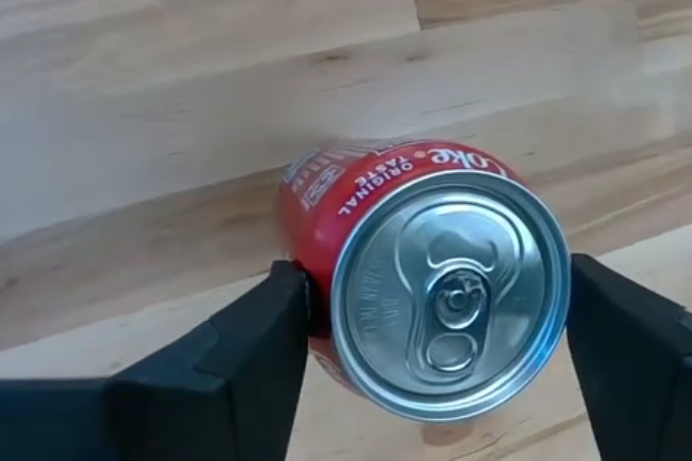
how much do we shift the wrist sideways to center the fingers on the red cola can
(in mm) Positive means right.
-2
